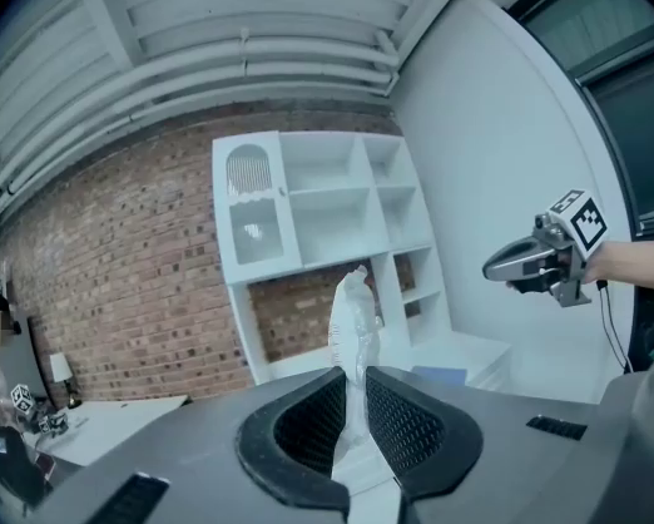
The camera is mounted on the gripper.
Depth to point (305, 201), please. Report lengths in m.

0.895 metres

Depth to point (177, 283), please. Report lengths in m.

0.917 metres

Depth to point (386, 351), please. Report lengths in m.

0.892 metres

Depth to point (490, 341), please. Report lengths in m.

0.631 metres

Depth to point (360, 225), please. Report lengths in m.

1.071 metres

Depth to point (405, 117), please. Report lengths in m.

1.275 metres

